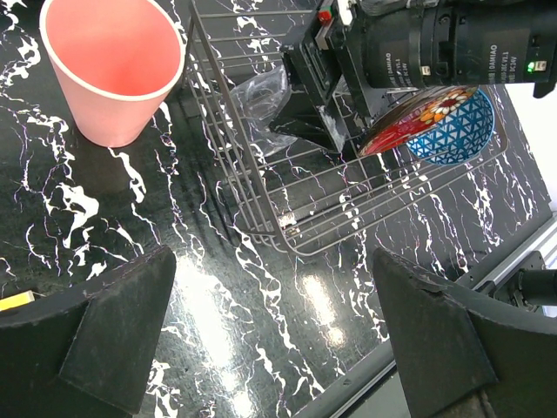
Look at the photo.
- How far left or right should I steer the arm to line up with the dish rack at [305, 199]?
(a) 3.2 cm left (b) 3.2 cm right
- b
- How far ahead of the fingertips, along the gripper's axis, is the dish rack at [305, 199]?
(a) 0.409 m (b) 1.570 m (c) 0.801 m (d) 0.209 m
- d
